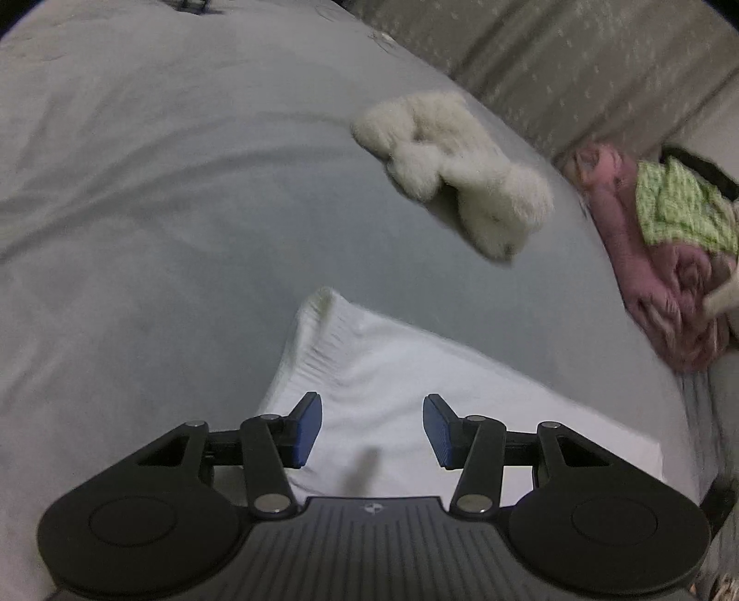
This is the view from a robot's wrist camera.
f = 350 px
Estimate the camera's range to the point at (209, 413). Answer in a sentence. The point at (209, 413) sits 16.3 centimeters from the camera.
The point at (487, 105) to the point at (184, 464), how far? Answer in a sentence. Measured in 3D, the distance from the point at (487, 105) to the point at (184, 464) is 243.0 centimeters.
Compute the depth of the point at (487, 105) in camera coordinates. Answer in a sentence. From the lens, the point at (487, 105) is about 185.2 centimeters away.
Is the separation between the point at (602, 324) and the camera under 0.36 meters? no
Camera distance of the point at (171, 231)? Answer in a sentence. In this image, the depth of the point at (171, 231) is roughly 19.7 centimeters.
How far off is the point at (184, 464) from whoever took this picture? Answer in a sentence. The point at (184, 464) has a depth from the camera of 6.8 centimeters.
